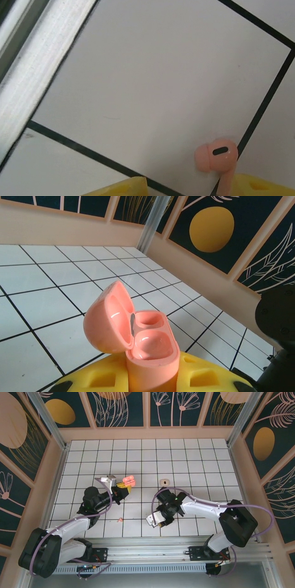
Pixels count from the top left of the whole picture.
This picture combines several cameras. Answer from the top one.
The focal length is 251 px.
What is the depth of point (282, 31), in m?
0.13
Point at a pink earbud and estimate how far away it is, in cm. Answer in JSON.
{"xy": [215, 157], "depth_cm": 12.5}
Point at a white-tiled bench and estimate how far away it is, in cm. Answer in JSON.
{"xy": [170, 56], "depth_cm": 12.5}
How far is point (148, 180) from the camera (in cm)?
12.7
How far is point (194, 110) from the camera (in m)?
0.13
